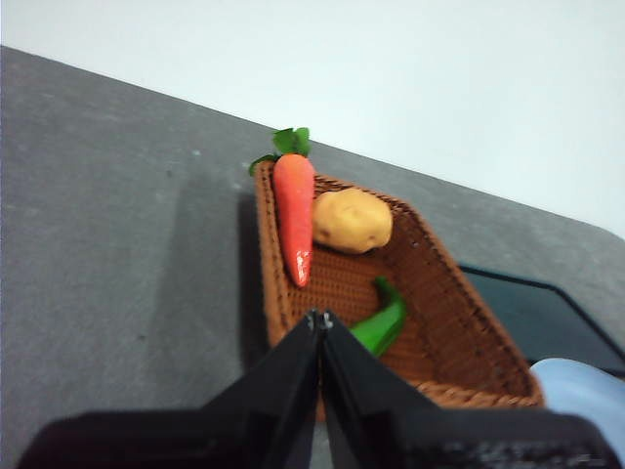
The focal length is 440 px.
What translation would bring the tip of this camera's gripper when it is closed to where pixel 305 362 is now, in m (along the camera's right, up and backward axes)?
(-0.003, -0.001, 0.035)

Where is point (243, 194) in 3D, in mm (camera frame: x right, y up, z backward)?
(-87, 46, -503)

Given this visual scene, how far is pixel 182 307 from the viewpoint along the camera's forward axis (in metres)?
0.32

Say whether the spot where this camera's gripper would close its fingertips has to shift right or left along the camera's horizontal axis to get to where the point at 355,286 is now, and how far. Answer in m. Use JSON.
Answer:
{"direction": "right", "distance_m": 0.034}

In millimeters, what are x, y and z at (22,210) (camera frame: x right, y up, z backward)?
(-225, 19, -338)

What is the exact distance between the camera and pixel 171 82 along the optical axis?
0.67 metres

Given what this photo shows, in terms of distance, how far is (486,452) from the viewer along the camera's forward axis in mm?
52

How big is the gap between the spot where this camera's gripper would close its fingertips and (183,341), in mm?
189

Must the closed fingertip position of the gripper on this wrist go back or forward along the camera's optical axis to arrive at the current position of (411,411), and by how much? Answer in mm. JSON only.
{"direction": "back", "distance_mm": 76}

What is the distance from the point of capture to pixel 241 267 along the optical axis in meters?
0.39

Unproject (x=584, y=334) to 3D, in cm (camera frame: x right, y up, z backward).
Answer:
(31.9, -12.0, -53.8)

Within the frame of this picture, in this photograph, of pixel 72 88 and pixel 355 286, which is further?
pixel 72 88

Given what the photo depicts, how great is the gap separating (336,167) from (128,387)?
513 millimetres

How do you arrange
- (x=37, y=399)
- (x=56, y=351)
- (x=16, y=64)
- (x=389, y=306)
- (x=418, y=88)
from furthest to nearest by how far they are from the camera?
(x=418, y=88) > (x=16, y=64) > (x=389, y=306) > (x=56, y=351) > (x=37, y=399)

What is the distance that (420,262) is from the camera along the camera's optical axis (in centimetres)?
44.0

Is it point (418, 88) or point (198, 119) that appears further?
point (418, 88)

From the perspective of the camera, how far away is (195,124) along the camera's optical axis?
0.63 m

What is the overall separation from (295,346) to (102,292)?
9.59 inches

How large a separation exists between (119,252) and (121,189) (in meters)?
0.10

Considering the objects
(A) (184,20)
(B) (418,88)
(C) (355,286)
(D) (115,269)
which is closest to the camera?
(D) (115,269)

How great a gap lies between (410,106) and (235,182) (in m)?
0.40

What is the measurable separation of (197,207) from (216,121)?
27.0cm

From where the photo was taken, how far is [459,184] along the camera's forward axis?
908 millimetres

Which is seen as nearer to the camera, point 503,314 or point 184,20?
point 503,314

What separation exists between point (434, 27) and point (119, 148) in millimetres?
516

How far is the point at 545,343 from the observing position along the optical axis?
19.05 inches

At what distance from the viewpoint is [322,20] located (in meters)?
0.67
